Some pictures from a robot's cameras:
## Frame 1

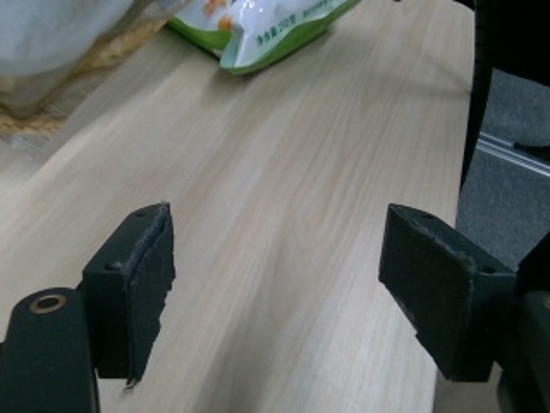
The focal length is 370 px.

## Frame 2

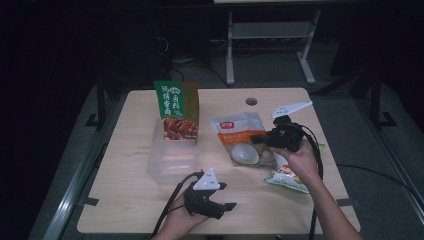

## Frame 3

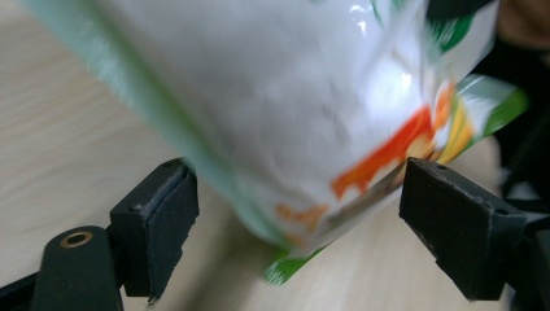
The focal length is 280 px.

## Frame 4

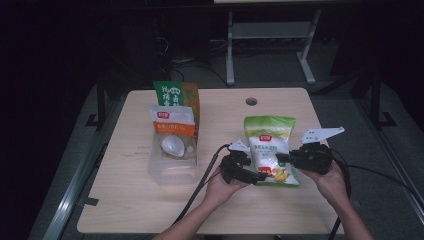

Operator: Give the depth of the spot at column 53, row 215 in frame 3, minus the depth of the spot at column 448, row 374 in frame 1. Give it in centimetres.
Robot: 4.2 centimeters
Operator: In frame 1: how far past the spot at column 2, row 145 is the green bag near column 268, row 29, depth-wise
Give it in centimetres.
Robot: 3.6 centimeters
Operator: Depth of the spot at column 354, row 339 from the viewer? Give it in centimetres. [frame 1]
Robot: 16.3 centimeters
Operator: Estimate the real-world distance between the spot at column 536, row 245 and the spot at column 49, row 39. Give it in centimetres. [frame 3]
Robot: 23.5 centimeters
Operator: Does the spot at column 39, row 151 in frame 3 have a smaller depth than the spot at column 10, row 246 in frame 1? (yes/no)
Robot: Yes
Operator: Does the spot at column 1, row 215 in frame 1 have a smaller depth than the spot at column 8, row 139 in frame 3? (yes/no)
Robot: No
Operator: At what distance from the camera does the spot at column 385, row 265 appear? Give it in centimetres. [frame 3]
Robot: 16.7 centimeters
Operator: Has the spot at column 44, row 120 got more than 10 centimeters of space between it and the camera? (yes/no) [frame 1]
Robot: Yes
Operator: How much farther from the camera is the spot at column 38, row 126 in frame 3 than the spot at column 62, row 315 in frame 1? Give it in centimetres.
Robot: 7.7 centimeters
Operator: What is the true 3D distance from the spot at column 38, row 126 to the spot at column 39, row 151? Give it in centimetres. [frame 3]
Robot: 1.5 centimeters
